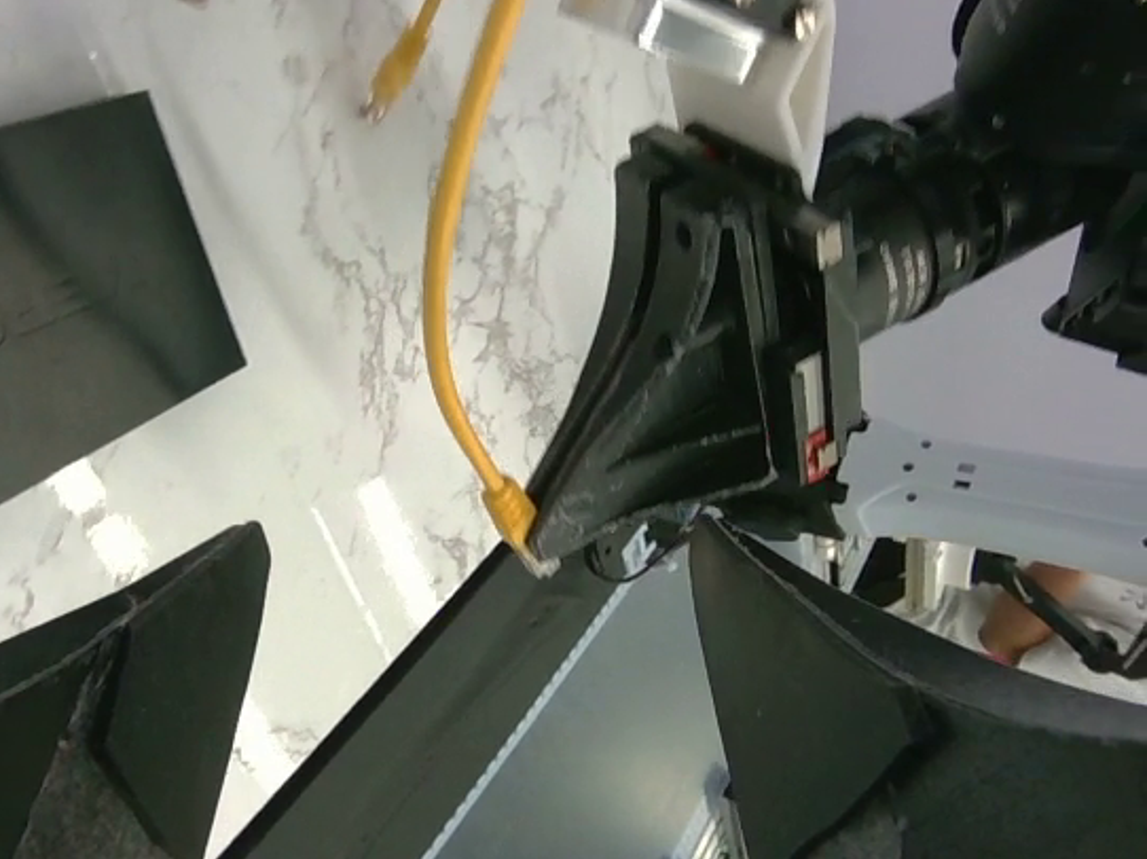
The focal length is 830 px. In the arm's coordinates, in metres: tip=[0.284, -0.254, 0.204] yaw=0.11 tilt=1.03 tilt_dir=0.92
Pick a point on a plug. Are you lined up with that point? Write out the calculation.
Plug: pixel (513, 515)
Spot straight below the gripper: (66, 414)
Offset right in the picture ≈ 0.086 m
Offset up in the picture ≈ -0.031 m
Picture right, in the arm's axes = (cos(yaw), sin(yaw)) = (cos(0.11), sin(0.11)) = (0.994, 0.110)
Picture up, in the arm's axes = (-sin(yaw), cos(yaw)) = (-0.110, 0.994)
Move = offset right × picture right + offset up × picture up = 0.086 × (0.994, 0.110) + (-0.031) × (-0.110, 0.994) = (0.089, -0.021) m
Goal = tip + move = (0.284, -0.254) + (0.089, -0.021) = (0.373, -0.275) m
Length of the move = √(0.089² + (-0.021)²) = 0.091 m
Lined up (within 0.02 m)? 0.091 ≥ 0.02, so no
